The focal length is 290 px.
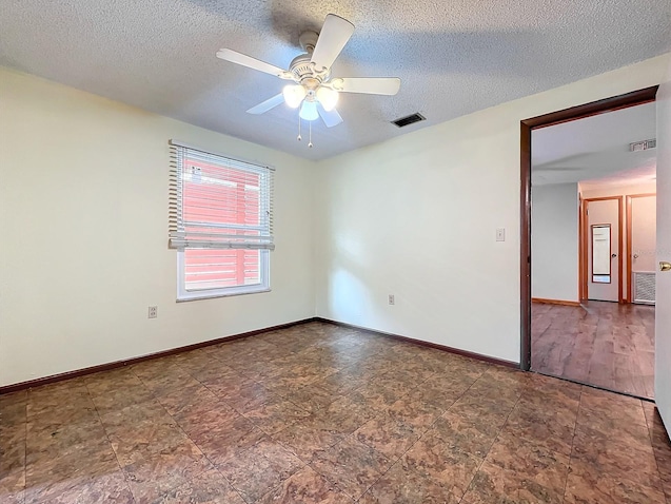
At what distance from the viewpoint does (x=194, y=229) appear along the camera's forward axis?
3062 millimetres

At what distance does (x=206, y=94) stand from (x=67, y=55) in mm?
851

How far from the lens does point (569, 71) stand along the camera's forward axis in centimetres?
209

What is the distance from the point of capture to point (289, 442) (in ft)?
5.08

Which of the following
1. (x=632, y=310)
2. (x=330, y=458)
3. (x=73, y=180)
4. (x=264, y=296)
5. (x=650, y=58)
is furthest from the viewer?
(x=632, y=310)

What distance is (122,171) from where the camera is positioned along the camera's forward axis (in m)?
2.60

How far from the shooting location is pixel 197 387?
2188mm

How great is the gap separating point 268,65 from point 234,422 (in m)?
2.03

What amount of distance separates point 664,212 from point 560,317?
3.32m

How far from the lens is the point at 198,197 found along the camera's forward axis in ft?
10.2

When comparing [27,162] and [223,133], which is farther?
[223,133]

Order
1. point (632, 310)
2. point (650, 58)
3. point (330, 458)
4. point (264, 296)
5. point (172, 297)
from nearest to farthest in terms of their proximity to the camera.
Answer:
point (330, 458) < point (650, 58) < point (172, 297) < point (264, 296) < point (632, 310)

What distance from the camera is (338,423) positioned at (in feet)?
5.63

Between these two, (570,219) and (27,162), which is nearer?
(27,162)

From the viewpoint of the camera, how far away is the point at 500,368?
8.19ft

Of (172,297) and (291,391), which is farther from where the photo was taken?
(172,297)

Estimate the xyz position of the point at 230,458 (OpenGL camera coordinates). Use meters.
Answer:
(-0.51, -1.01, -1.43)

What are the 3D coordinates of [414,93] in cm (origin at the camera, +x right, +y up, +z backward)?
(64, 129, -239)

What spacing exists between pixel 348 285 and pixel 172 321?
2.04m

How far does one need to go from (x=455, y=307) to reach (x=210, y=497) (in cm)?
242

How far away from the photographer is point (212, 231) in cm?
320

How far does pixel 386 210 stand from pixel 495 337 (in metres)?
1.72

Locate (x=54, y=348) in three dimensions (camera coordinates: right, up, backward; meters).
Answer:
(-2.17, -0.75, -2.27)
